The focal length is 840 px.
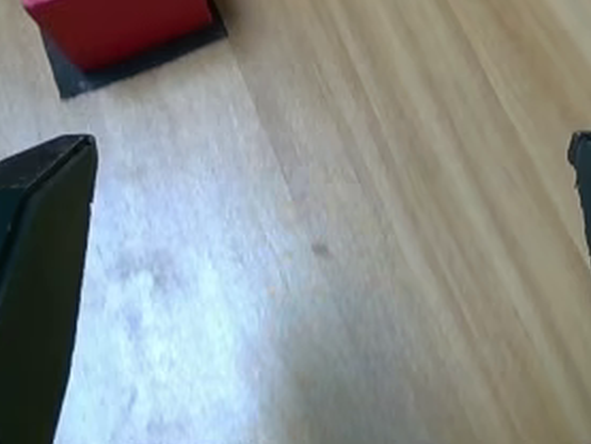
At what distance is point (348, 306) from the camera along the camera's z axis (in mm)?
205

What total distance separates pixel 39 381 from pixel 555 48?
0.165m

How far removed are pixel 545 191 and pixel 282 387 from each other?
7.9 cm

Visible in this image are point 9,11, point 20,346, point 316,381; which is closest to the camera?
point 20,346

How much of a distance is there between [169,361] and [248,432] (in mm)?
25

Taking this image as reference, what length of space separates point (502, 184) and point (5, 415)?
149mm

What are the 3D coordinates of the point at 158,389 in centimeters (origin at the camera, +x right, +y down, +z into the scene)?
(-3.3, 4.0, 20.4)

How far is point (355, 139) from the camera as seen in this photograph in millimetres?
215

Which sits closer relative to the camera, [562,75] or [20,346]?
[20,346]

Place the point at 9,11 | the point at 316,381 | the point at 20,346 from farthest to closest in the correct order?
1. the point at 9,11
2. the point at 316,381
3. the point at 20,346

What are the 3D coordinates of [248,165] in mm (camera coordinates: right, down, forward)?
(-12, -15, 216)

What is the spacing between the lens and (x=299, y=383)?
201 mm

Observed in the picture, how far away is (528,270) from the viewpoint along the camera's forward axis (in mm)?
203

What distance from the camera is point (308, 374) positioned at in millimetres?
202

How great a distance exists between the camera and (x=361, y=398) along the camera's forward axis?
7.84 inches

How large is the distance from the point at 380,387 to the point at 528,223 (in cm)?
5.3

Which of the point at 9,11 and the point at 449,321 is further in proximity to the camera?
the point at 9,11

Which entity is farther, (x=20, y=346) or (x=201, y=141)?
(x=201, y=141)

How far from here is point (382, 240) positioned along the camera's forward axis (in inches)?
8.18

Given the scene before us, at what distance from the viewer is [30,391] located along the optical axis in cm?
9.5

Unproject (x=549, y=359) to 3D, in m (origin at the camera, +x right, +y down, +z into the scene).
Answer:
(0.057, 0.031, 0.197)

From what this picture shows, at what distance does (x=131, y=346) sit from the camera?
0.207 m

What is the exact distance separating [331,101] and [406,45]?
2.5 centimetres
